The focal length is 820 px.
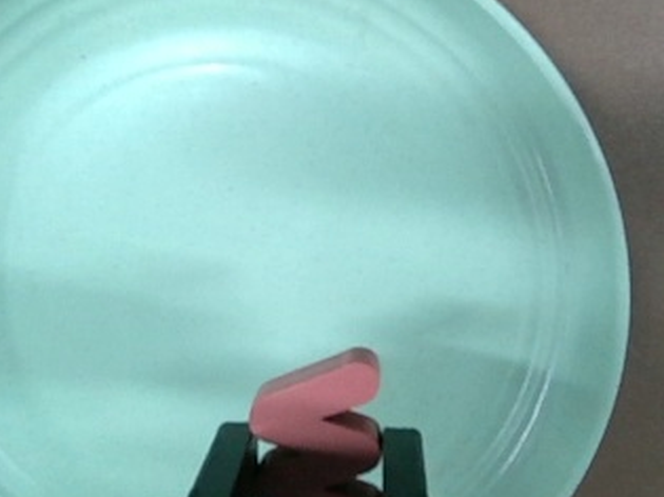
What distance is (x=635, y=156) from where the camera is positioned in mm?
211

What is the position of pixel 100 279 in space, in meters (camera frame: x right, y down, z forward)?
(-0.061, 0.008, 0.219)

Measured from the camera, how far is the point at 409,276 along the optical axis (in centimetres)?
21.7

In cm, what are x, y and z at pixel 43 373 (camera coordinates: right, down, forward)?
(-7.8, 3.3, 22.7)

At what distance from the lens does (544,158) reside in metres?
0.195

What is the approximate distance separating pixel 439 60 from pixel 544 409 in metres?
0.094

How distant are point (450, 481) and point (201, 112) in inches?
4.70

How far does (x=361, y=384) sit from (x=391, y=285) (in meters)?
0.072

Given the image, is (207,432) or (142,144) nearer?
(142,144)

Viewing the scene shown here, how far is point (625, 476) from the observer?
23.7 centimetres

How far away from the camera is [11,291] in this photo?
22.1cm

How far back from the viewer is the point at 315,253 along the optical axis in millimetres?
216

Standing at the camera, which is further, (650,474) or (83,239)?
(650,474)

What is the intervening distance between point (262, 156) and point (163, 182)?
0.026 meters

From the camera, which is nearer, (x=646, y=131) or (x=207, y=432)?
(x=646, y=131)

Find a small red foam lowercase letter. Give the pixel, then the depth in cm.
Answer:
(315, 405), 14.9 cm

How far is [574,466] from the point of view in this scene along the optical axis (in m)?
0.206

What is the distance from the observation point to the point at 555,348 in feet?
0.686
